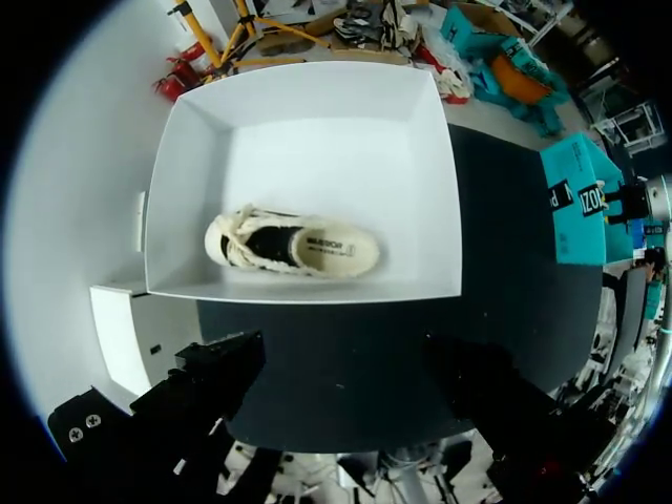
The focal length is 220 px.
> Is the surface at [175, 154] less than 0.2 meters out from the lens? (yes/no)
No
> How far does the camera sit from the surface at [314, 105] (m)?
The surface at [314, 105] sits about 0.303 meters away.
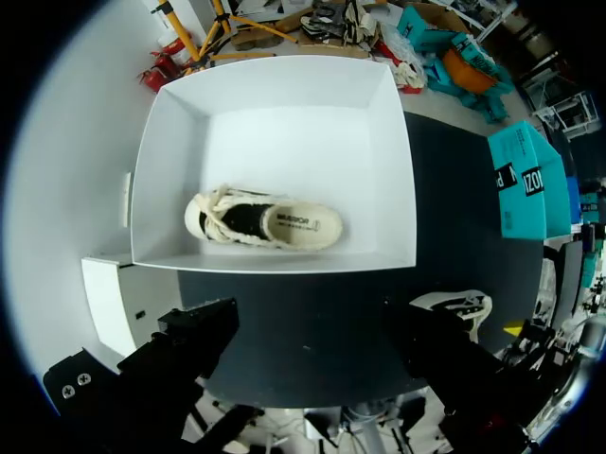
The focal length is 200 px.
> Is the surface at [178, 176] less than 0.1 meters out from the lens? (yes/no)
No
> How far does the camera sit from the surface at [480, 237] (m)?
The surface at [480, 237] sits about 0.348 meters away.
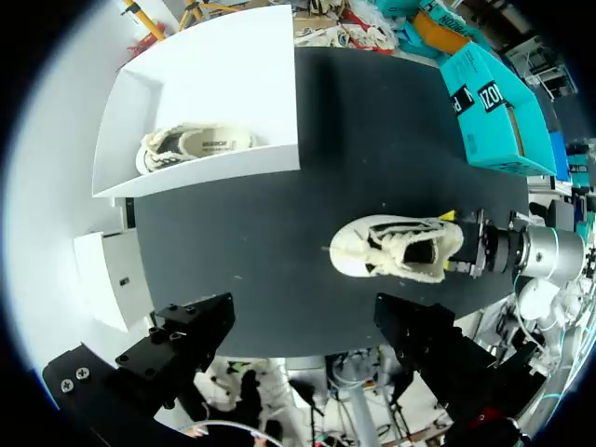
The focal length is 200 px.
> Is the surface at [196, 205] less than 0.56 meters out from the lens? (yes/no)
Yes
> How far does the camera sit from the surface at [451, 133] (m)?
The surface at [451, 133] sits about 0.315 meters away.
